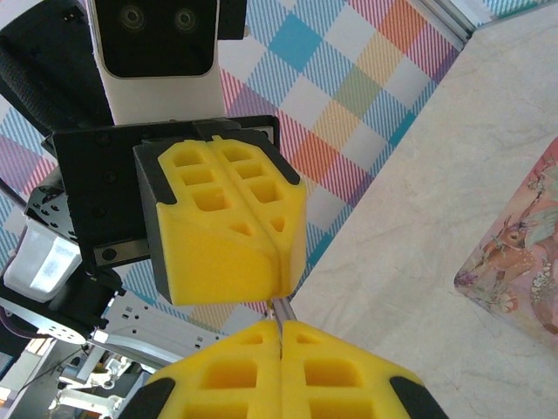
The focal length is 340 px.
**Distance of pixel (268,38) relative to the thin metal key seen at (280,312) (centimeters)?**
60.3 cm.

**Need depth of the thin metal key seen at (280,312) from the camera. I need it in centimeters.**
79.5 cm.

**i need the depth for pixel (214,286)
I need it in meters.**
0.099 m.

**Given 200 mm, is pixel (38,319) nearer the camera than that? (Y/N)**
N.

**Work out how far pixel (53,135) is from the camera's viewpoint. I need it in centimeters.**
12.2 cm.

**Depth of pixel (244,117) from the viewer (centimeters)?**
16.9 cm.

